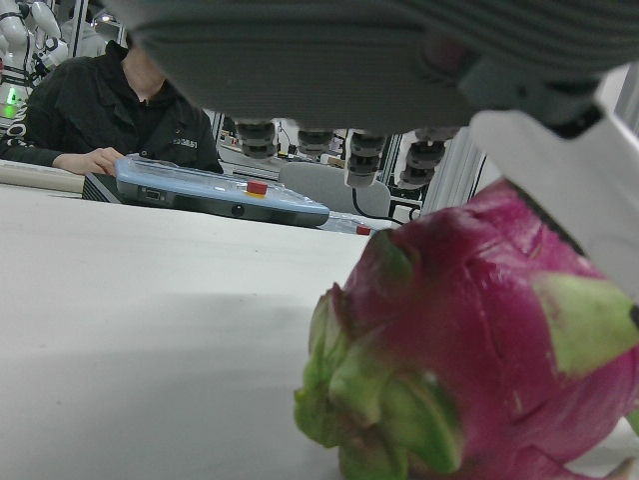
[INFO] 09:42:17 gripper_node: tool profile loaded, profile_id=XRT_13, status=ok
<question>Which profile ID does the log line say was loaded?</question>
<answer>XRT_13</answer>
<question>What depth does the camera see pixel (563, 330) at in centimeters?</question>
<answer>10.7cm.</answer>
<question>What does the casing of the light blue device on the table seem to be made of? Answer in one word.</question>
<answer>Plastic</answer>
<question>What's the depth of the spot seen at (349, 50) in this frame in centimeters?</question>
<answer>7.8cm.</answer>
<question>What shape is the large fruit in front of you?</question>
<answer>It is roughly oval, with leafy scales sticking out.</answer>
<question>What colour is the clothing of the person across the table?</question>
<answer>The person is wearing black clothing.</answer>
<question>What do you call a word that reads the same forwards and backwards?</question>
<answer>A palindrome</answer>
